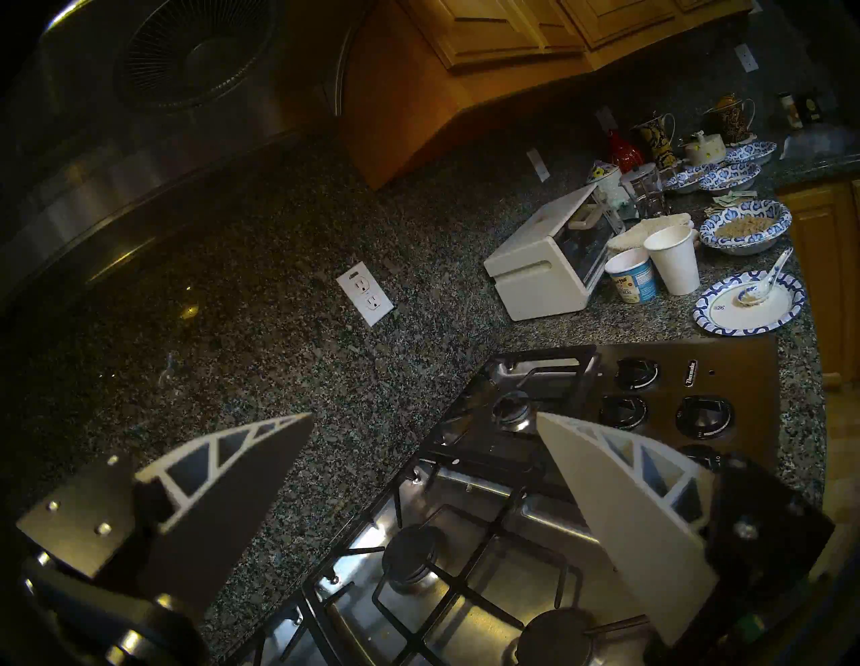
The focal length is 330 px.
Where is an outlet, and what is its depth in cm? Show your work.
Location: (359, 285)
Edge pixels: (349, 270), (382, 317)
Size in the image = sqrt((382 - 349)**2 + (317 - 270)**2) = 57 px
Actual size ~ 11.0 cm
Depth = focal length * actual size / size in the image = 330 * 11.0 / 57 = 63.7 cm
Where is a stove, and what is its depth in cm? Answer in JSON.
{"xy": [476, 563], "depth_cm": 35.2}
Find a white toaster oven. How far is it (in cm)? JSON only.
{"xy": [548, 269], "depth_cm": 70.0}
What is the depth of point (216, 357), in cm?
47.7
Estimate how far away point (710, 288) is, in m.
0.490
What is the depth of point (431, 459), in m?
0.548
